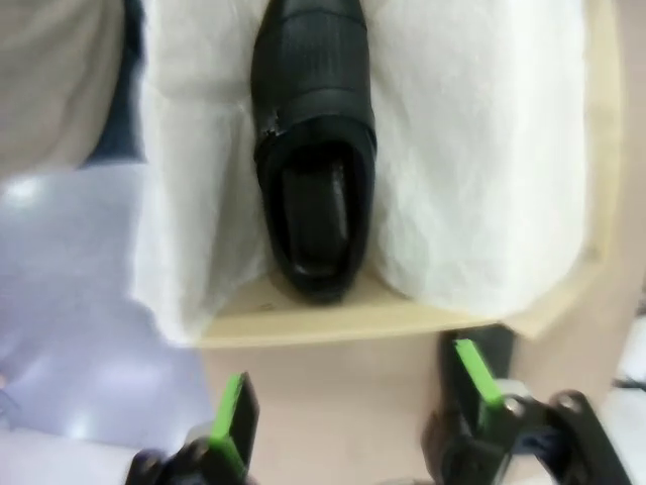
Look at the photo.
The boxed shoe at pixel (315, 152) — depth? Its depth is about 216 millimeters.
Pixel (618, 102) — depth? 267 millimeters, roughly.
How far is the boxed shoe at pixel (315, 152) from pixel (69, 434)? They're about 2094 millimeters apart.
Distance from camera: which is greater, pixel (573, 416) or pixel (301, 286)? The farther one is pixel (301, 286).
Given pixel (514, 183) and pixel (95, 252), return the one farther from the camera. Probably pixel (95, 252).
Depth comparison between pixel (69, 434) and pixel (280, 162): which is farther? Pixel (69, 434) is the more distant one.
